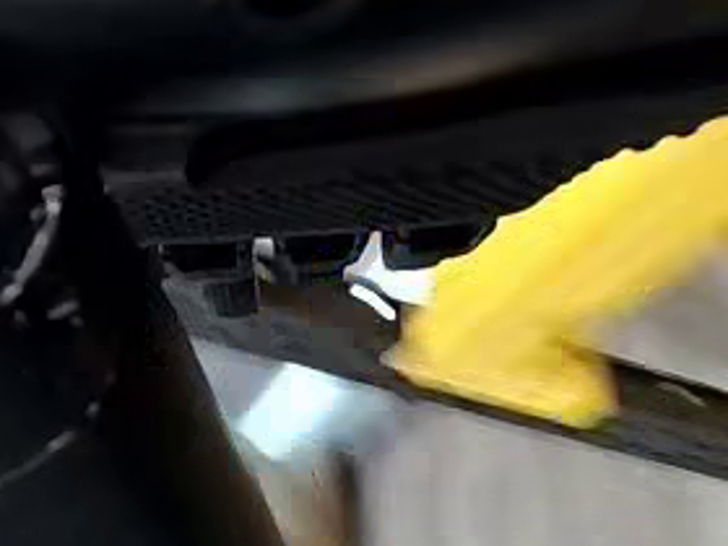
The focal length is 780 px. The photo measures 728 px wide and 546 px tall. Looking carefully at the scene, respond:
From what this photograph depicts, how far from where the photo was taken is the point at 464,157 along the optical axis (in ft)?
0.233

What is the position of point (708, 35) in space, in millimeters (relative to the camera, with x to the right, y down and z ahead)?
(24, -16, 65)

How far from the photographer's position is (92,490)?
5.6 cm

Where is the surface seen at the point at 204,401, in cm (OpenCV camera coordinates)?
(-1.4, 1.1, 6.9)

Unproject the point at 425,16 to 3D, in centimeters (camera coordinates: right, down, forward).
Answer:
(0.4, -1.7, 5.9)

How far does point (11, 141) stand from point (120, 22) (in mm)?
12

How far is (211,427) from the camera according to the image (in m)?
0.067

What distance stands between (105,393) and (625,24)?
0.148 ft

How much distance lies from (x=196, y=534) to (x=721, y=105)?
2.10 inches

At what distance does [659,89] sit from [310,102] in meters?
0.026

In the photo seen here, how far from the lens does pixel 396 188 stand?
7.4 cm

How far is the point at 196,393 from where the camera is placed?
6.7 centimetres

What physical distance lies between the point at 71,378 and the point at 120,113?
21 millimetres

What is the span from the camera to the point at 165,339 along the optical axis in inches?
2.52

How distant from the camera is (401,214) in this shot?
0.079 meters

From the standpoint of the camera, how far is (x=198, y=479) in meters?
0.063

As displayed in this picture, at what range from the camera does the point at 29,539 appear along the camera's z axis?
5.5 cm
